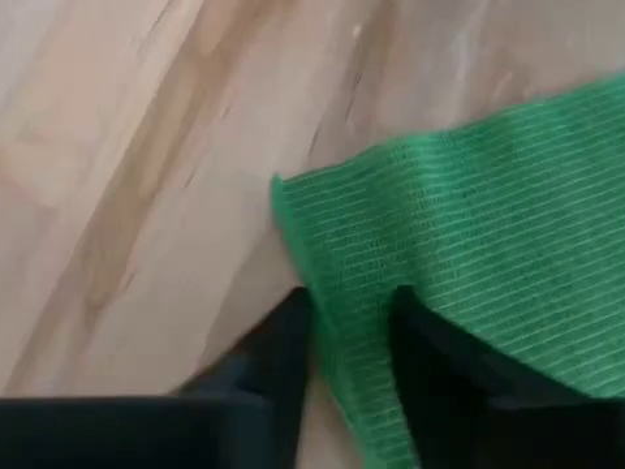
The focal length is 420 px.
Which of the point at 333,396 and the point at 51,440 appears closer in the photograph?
the point at 51,440

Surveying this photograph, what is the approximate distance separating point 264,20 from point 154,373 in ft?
0.299

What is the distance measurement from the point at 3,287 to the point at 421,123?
0.338 feet

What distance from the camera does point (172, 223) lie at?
0.096 metres

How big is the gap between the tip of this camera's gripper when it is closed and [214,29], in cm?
8.1

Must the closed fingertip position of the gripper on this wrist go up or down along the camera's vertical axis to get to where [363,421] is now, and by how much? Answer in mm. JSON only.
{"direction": "down", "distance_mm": 20}

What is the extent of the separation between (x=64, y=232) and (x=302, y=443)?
0.236ft

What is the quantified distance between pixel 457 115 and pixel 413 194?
2.5 centimetres

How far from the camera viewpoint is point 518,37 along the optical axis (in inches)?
4.24

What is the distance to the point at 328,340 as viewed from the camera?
0.092m

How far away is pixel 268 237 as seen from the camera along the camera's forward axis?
0.094 meters

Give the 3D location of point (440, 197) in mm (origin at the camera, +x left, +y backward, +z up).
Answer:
(-29, -96, 8)

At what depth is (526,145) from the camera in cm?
10.1

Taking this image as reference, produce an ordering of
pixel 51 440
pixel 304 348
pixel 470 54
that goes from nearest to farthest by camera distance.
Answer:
pixel 51 440 < pixel 304 348 < pixel 470 54

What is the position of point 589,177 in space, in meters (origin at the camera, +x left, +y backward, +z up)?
(-0.066, -0.100, 0.013)

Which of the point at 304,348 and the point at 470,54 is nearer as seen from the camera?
the point at 304,348

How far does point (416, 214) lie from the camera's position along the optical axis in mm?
95

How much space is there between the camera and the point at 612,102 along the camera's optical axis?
0.104 meters

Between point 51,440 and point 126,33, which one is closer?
point 51,440

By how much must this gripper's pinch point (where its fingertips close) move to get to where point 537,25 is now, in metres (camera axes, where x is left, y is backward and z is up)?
(-0.049, -0.002, 0.074)

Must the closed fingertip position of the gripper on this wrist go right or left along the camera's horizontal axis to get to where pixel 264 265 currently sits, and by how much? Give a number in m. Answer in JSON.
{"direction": "left", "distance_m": 0.021}

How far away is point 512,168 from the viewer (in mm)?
100

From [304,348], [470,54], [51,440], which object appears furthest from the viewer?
[470,54]

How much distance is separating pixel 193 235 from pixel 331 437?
0.171 feet

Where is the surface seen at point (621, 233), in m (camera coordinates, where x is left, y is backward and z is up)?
(-0.071, -0.096, 0.000)

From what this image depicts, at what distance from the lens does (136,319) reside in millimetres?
93
